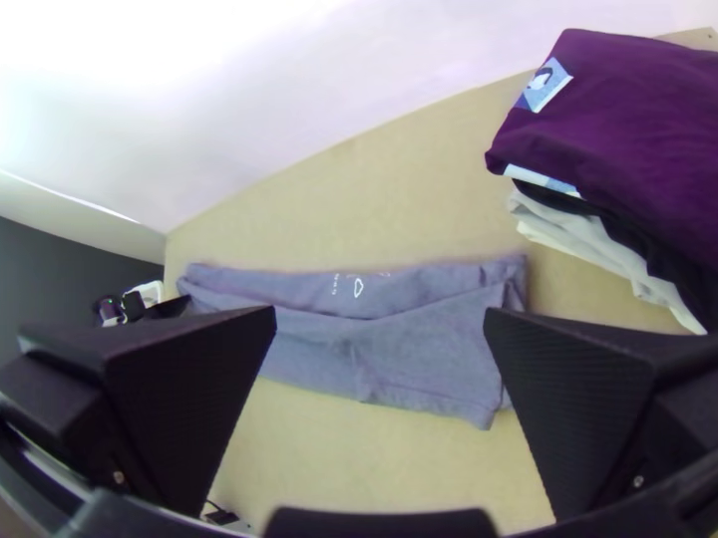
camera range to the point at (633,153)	158 mm
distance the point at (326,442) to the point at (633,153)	471 mm
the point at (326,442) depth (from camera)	431 mm
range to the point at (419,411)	368 mm
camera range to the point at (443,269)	355 mm
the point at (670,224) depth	141 mm
